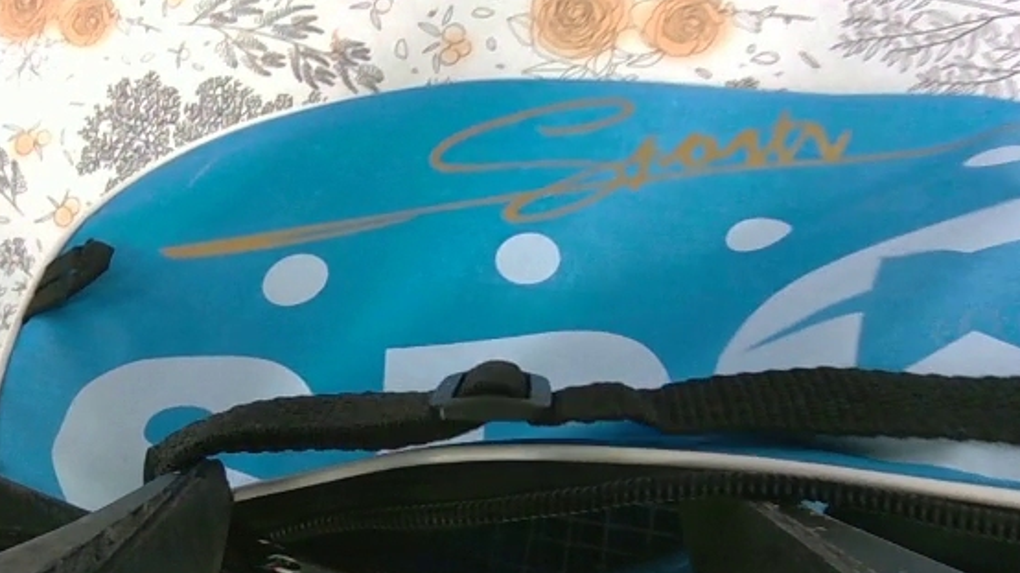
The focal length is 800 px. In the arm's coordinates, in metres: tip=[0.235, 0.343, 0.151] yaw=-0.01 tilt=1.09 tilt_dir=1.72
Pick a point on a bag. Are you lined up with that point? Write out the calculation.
Bag: at (683, 468)
Going straight down, the gripper lands at: (450, 475)
Gap right in the image ≈ 0.042 m
Gap up in the image ≈ -0.002 m
Image right, in the arm's axes = (cos(yaw), sin(yaw)) = (cos(-0.01), sin(-0.01)) = (1.000, -0.010)
Image up, in the arm's axes = (-sin(yaw), cos(yaw)) = (0.010, 1.000)
Move = gap right · image right + gap up · image up = 0.042 · (1.000, -0.010) + (-0.002) · (0.010, 1.000) = (0.042, -0.002) m
Target = tip + move = (0.235, 0.343) + (0.042, -0.002) = (0.277, 0.341) m
Length of the move = √(0.042² + (-0.002)²) = 0.042 m
Lined up (within 0.02 m)? 0.042 ≥ 0.02, so no
